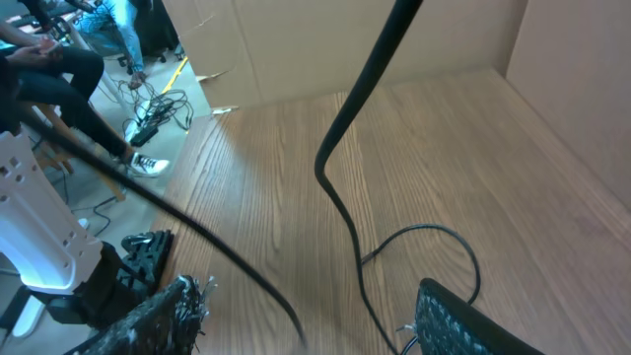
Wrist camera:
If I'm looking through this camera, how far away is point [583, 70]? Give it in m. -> 0.537
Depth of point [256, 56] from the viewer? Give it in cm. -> 77.8
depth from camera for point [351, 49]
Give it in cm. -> 77.5
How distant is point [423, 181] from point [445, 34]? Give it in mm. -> 406
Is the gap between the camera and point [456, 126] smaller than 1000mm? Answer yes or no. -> Yes.
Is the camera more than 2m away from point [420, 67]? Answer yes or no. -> No.
